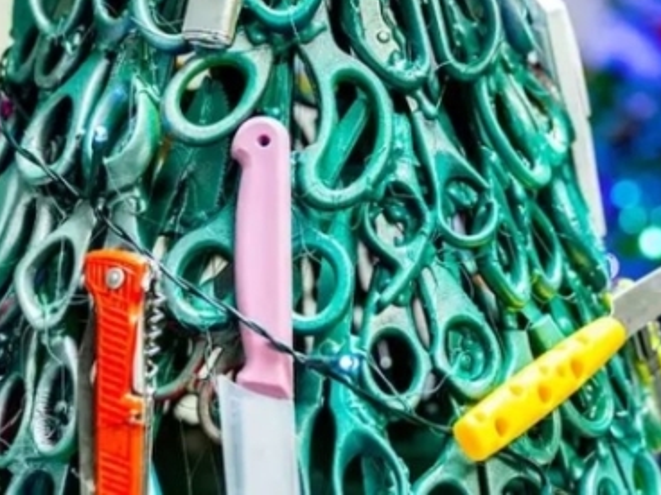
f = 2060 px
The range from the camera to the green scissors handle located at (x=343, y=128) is 29 in.
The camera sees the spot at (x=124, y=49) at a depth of 30 in.
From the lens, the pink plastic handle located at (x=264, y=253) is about 28 in away.
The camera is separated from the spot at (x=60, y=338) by 29 in.
